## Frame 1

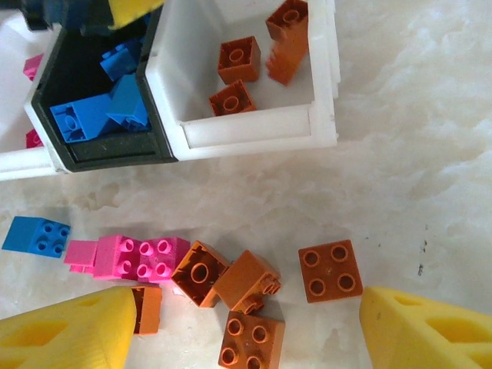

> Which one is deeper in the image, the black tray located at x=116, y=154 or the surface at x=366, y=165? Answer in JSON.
{"answer": "black tray located at x=116, y=154"}
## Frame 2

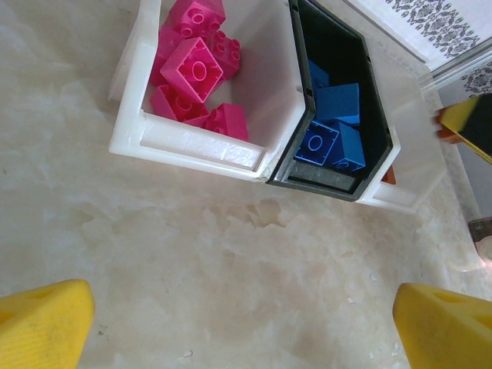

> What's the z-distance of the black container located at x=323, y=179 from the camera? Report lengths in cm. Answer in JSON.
{"answer_cm": 27.7}
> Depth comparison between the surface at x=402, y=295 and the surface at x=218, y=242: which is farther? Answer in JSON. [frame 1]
{"answer": "surface at x=218, y=242"}
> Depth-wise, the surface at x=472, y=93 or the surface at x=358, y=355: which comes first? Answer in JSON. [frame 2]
{"answer": "surface at x=358, y=355"}
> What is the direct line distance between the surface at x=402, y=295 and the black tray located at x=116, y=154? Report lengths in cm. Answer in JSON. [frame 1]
{"answer_cm": 23.8}
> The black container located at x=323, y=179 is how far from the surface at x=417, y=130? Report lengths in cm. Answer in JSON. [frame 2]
{"answer_cm": 19.4}
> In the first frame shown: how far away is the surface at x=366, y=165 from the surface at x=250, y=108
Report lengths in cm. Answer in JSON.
{"answer_cm": 9.3}
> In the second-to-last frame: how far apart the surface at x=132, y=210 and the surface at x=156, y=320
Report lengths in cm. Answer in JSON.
{"answer_cm": 10.1}
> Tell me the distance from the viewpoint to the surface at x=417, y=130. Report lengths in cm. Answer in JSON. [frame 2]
{"answer_cm": 38.2}
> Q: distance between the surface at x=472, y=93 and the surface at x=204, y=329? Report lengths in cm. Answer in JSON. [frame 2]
{"answer_cm": 85.8}
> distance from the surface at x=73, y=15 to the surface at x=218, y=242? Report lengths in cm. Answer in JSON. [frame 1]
{"answer_cm": 16.1}
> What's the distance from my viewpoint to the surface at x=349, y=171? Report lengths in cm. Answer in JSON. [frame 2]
{"answer_cm": 29.3}
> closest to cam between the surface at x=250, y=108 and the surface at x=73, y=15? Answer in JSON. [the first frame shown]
{"answer": "surface at x=73, y=15"}
